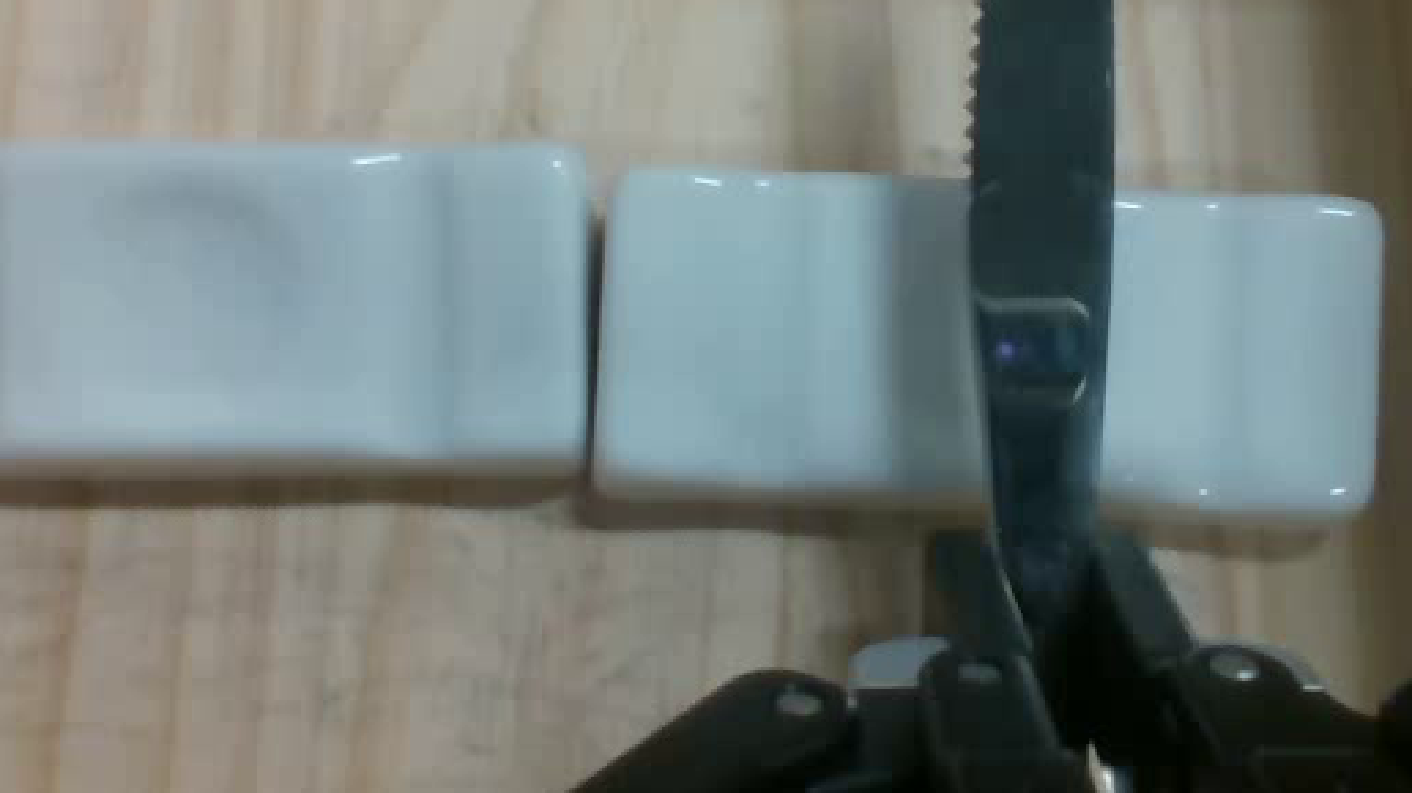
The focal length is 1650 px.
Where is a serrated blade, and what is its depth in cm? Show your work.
Location: (1043, 53)
Opposite edges: (971, 147), (1111, 151)
Size in the image = √((1111 - 971)² + (151 - 147)²) = 140 px
Actual size ≈ 1.4 cm
Depth = focal length × actual size / size in the image = 1650 × 1.4 / 140 = 16.5 cm
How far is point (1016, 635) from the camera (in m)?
0.150
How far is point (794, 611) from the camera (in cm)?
23.7
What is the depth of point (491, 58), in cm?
25.6
